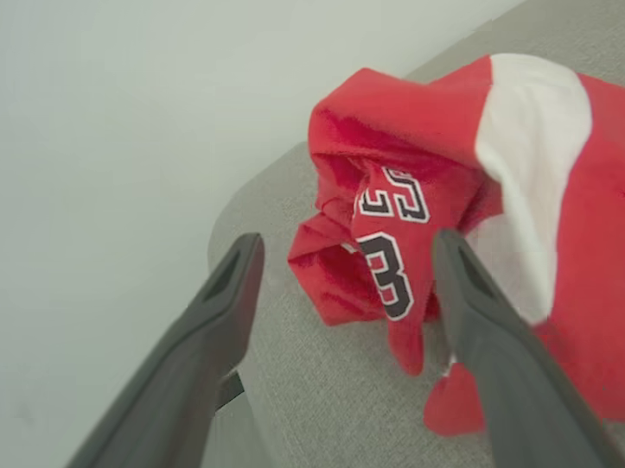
What depth would a depth sensor at the camera report for the spot at pixel (x=116, y=186)? No need to be exact. Reply in plain English.
Answer:
Around 42 cm.
How far off is the spot at pixel (x=296, y=375) from whoever took this picture? No need to be exact. Reply in plain English.
Answer:
About 19 cm.
depth of the spot at pixel (x=342, y=200)
No need to be exact. Reply in plain English.
Answer:
About 16 cm.
Is the spot at pixel (x=166, y=176) more than 89 cm from where the picture was taken? Write 1 for yes and 0 for no.
Answer:
0
closest to cam between the spot at pixel (x=227, y=338) and the spot at pixel (x=285, y=300)? Reply in plain English.
Answer:
Looks like the spot at pixel (x=227, y=338).
Any idea how far the spot at pixel (x=285, y=300) is from the spot at pixel (x=227, y=338)? No need to be exact. Reply in plain English.
Answer:
13 cm or so.
What depth would a depth sensor at the camera report for the spot at pixel (x=302, y=19)? No need to be exact. Reply in plain English.
Answer:
Maybe 40 cm.
